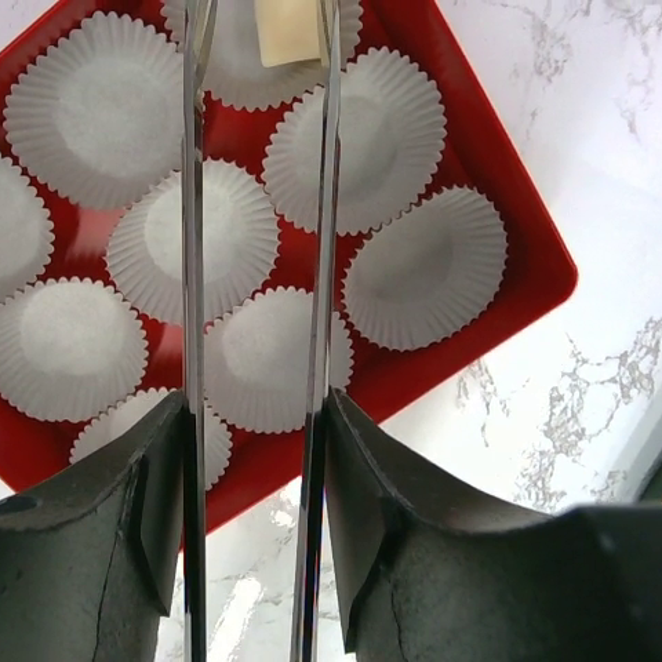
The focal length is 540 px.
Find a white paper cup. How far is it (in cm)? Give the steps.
Pixel: (94, 111)
Edge pixels: (32, 172), (179, 55)
Apparent span = √((179 - 32)² + (172 - 55)²) = 188 px
Physical span ≈ 7.7 cm
Depth = focal length × physical span / apparent span = 540 × 7.7 / 188 = 22.1 cm
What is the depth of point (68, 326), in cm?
24.5
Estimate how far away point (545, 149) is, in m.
0.26
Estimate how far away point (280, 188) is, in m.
0.23
